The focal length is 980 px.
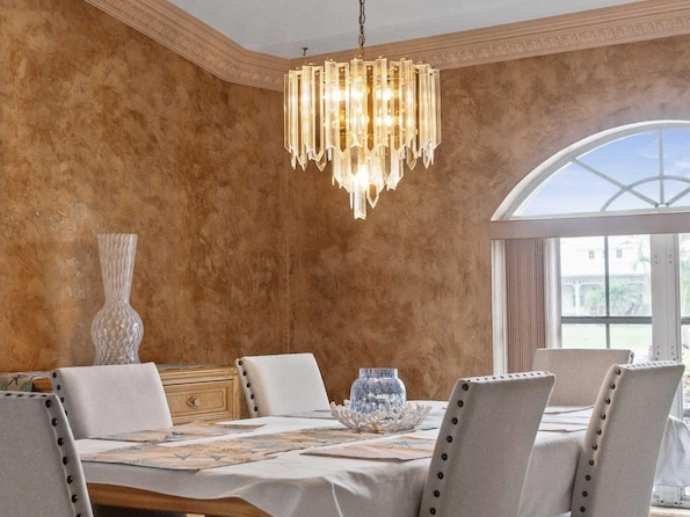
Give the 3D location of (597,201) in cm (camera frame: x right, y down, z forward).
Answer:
(142, -32, 550)

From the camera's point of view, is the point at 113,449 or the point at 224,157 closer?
the point at 113,449

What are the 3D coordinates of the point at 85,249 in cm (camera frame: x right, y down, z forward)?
(-136, -5, 512)

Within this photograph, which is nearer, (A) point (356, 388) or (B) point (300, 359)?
(A) point (356, 388)

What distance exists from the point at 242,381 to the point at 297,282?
94.6 inches

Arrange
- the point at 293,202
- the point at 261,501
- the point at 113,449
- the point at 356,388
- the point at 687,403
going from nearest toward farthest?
1. the point at 261,501
2. the point at 113,449
3. the point at 356,388
4. the point at 687,403
5. the point at 293,202

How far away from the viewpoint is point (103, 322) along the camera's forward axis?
4847mm

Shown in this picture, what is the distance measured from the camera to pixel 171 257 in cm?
568

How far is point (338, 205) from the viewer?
629 cm

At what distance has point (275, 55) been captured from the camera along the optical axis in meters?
6.27

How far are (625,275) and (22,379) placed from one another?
10.5 ft

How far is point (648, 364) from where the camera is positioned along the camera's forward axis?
3161mm

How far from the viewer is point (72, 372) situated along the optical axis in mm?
3258

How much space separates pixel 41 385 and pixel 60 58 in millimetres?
1740

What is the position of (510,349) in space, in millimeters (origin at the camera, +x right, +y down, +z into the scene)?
(965, 530, 5711)

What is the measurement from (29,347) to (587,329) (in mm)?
3008

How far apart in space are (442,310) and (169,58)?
86.1 inches

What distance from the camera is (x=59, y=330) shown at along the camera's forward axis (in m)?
4.95

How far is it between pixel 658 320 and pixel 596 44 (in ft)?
5.09

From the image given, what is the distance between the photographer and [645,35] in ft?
17.2

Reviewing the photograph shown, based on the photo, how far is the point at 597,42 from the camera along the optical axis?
5.40m

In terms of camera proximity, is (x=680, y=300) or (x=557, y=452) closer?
(x=557, y=452)

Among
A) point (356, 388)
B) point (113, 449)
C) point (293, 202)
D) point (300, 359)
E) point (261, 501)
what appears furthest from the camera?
point (293, 202)
